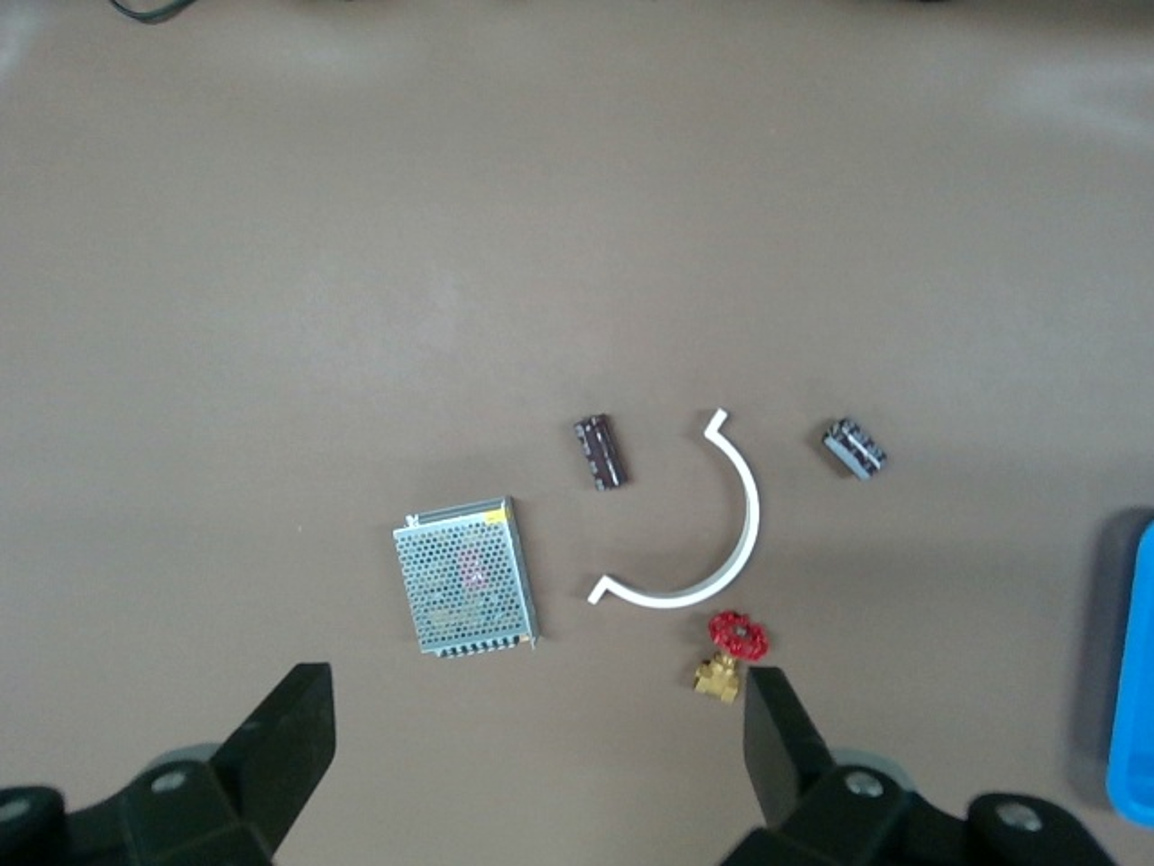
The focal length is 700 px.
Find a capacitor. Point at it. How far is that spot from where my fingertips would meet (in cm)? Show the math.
Where the fingertips would meet: pixel (538, 705), depth ~ 16.4 cm
Capacitor: pixel (603, 451), depth ~ 59.1 cm
Forward = object depth - fingertip depth = 59.1 - 16.4 = 42.7 cm
Right of the fingertips ~ 2.7 cm
Down from the fingertips ~ -5.3 cm
Distance = sqrt(forward**2 + right**2 + down**2) = sqrt(42.7**2 + 2.7**2 + (-5.3)**2) = 43.1 cm
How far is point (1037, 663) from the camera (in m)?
0.60
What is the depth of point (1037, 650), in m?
0.60
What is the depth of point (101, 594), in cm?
65.7
